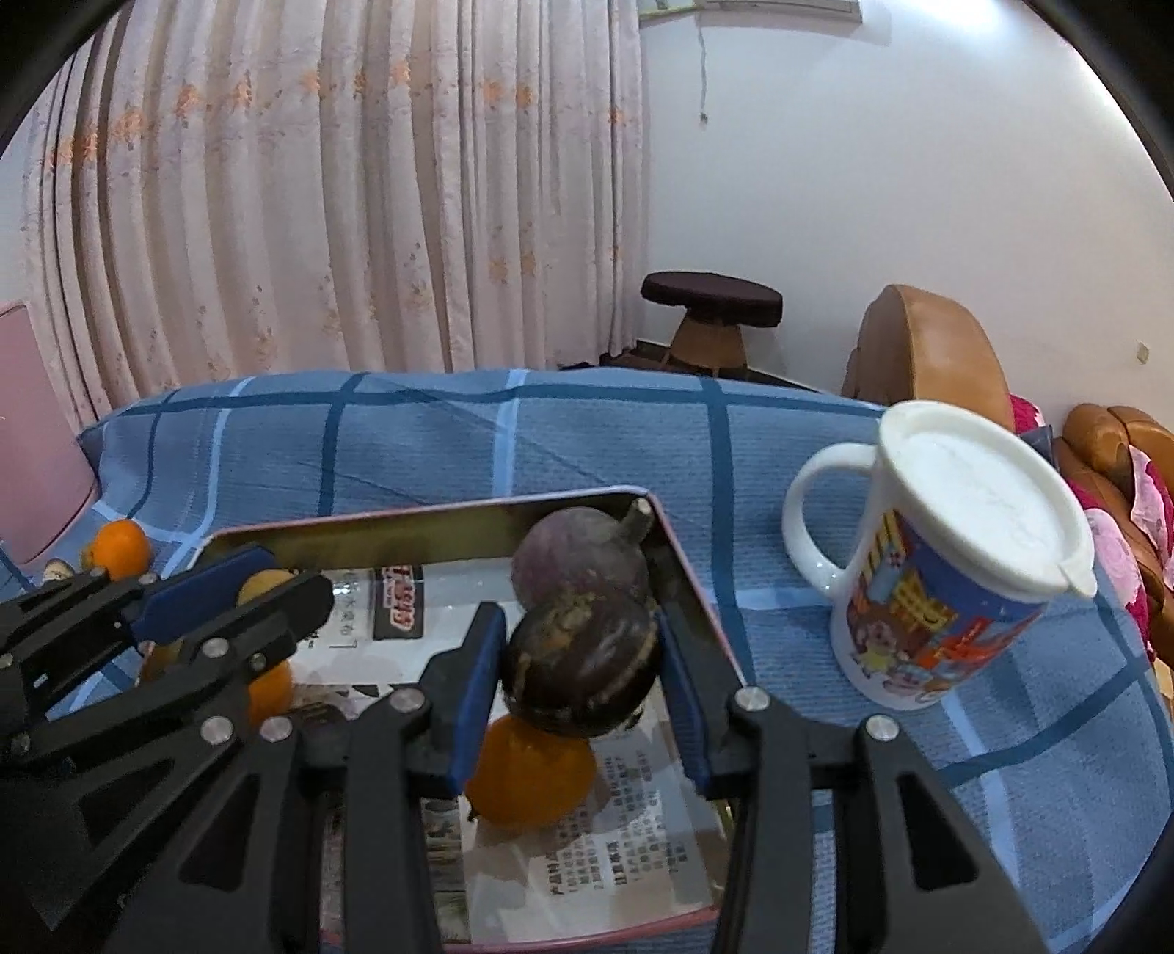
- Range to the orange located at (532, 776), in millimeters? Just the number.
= 102
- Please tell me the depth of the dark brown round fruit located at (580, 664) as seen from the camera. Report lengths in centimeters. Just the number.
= 9.5
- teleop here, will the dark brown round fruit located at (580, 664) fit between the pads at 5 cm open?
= yes
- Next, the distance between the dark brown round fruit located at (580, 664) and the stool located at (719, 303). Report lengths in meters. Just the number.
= 1.809
